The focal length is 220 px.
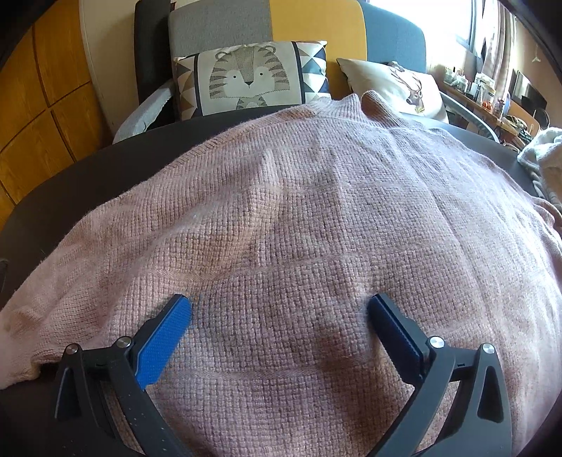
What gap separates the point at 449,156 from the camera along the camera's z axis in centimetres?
19.4

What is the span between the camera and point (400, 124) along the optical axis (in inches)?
8.90

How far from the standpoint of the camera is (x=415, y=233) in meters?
0.12

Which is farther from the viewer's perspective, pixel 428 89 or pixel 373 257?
pixel 428 89

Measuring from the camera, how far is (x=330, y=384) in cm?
8.2

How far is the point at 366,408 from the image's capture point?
0.232 feet

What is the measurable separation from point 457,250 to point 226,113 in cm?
32.2

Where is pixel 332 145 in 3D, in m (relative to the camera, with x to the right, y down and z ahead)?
(0.050, -0.083, 0.184)

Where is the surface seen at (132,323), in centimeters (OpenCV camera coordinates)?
(-7.4, 4.5, 8.6)

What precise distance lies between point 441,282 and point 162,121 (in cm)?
87.1

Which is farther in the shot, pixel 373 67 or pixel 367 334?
pixel 373 67

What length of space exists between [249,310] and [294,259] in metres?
0.04

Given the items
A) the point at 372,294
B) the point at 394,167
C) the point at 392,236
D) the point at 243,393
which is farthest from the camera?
the point at 394,167

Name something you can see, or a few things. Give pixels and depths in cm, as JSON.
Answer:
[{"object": "tiger cushion", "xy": [251, 79], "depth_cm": 53.8}, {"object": "pink knit sweater", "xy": [299, 218], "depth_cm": 13.6}]

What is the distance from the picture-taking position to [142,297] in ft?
0.32

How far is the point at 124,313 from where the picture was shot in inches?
3.53

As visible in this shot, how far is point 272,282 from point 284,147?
12.5 cm

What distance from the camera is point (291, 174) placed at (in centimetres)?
16.0
